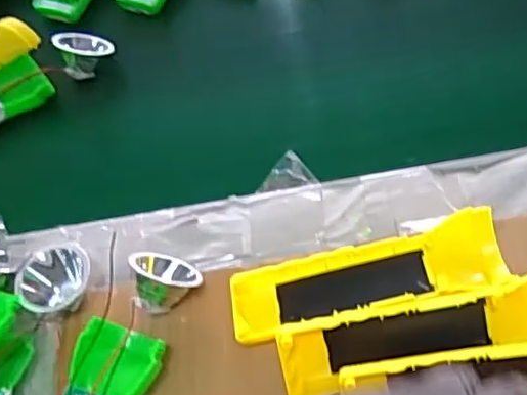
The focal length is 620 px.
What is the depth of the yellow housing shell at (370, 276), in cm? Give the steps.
Endpoints: (233, 315), (497, 241)
Real size ≈ 16.6 cm
Apparent size = sqrt((497 - 233)^2 + (315 - 241)^2) = 274 px
Depth = focal length * real size / apparent size = 620 * 16.6 / 274 = 37.6 cm
